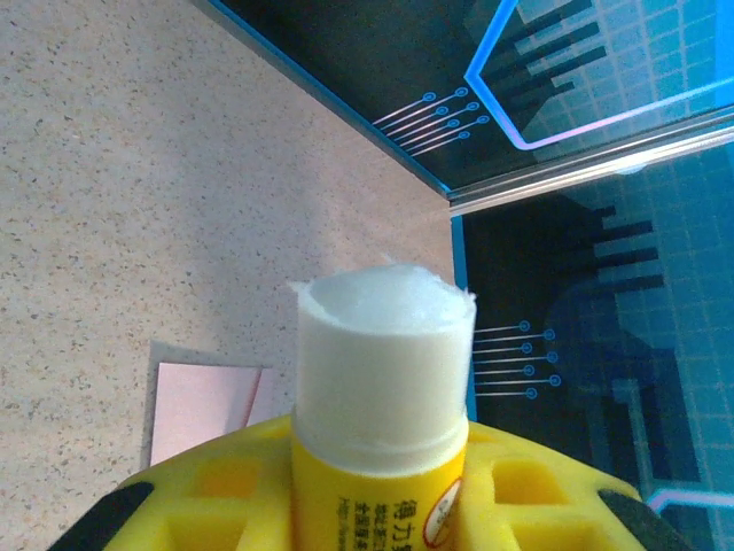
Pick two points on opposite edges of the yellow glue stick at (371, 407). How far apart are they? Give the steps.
Real size: about 2.4 cm
Edges: (296, 405), (465, 411)
Size in pixels = sqrt((465 - 296)^2 + (411 - 405)^2) = 169 px
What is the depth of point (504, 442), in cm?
7.7
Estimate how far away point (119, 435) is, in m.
0.293
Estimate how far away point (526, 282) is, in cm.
77.5
